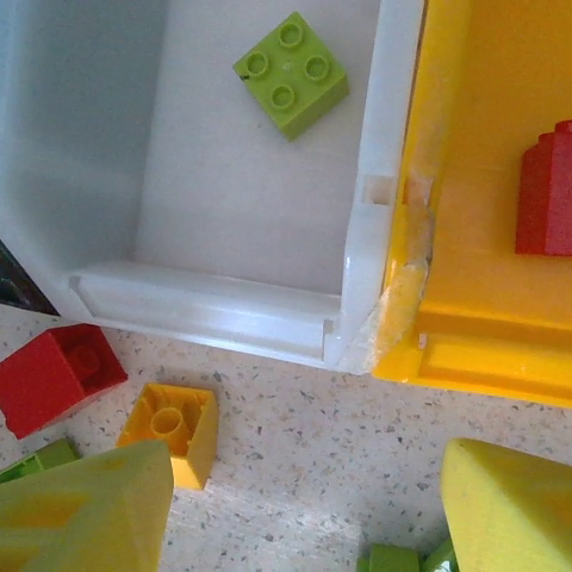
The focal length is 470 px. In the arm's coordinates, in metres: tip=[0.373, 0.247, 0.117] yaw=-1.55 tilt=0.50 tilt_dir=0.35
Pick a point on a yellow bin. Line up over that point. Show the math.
Yellow bin: at (552, 304)
Spot straight below the gripper: (348, 376)
Error right in the picture ≈ 0.079 m
Error up in the picture ≈ 0.029 m
Picture right, in the arm's axes = (cos(yaw), sin(yaw)) = (cos(-1.55), sin(-1.55)) = (0.021, -1.000)
Picture up, in the arm's axes = (-sin(yaw), cos(yaw)) = (1.000, 0.021)
Move = error right × picture right + error up × picture up = 0.079 × (0.021, -1.000) + 0.029 × (1.000, 0.021) = (0.031, -0.078) m
Target = tip + move = (0.373, 0.247) + (0.031, -0.078) = (0.404, 0.169) m
Length of the move = √(0.031² + (-0.078)²) = 0.084 m
Lined up already (within 0.02 m)? 0.084 ≥ 0.02, so no
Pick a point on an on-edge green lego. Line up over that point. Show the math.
On-edge green lego: at (290, 72)
Spot straight below the gripper: (348, 376)
Error right in the picture ≈ -0.018 m
Error up in the picture ≈ 0.117 m
Picture right, in the arm's axes = (cos(yaw), sin(yaw)) = (cos(-1.55), sin(-1.55)) = (0.021, -1.000)
Picture up, in the arm's axes = (-sin(yaw), cos(yaw)) = (1.000, 0.021)
Move = error right × picture right + error up × picture up = -0.018 × (0.021, -1.000) + 0.117 × (1.000, 0.021) = (0.117, 0.020) m
Target = tip + move = (0.373, 0.247) + (0.117, 0.020) = (0.490, 0.267) m
Length of the move = √(0.117² + 0.020²) = 0.119 m
Lined up already (within 0.02 m)? 0.119 ≥ 0.02, so no
